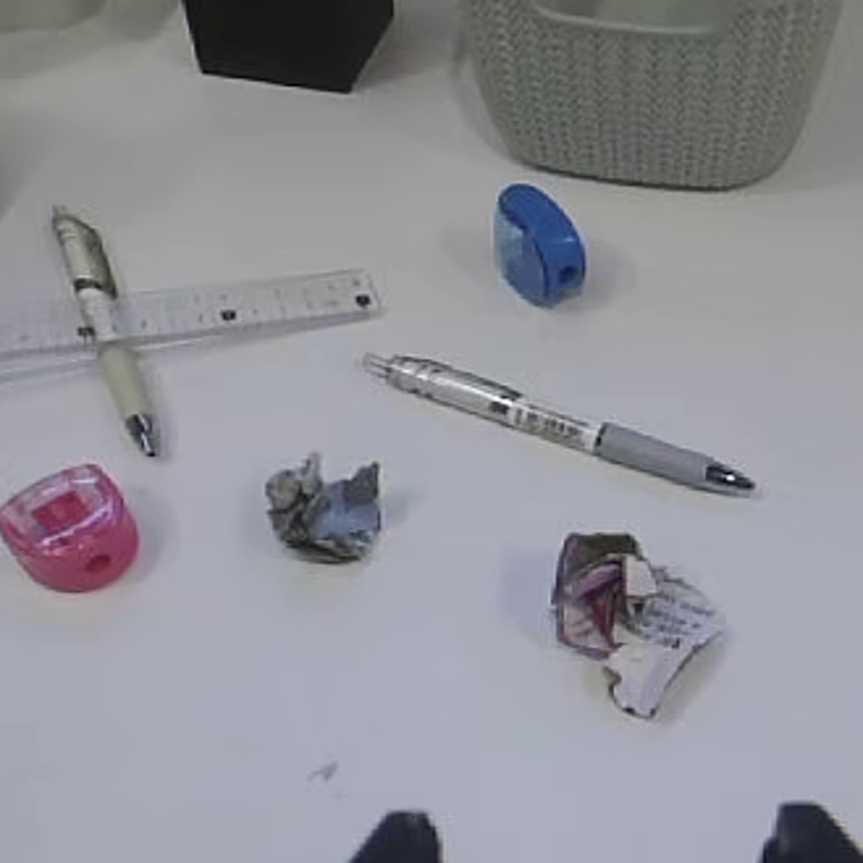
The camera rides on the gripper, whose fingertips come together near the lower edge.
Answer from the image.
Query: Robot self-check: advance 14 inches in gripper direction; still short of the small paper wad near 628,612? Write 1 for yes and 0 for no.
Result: 0
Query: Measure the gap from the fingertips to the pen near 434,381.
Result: 14.0 inches
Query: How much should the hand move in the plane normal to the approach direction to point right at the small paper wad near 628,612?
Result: Right 0.6 inches; down 3.9 inches
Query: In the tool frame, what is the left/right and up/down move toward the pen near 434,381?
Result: Left 2.0 inches; down 2.1 inches
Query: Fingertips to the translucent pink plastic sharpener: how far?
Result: 12.9 inches
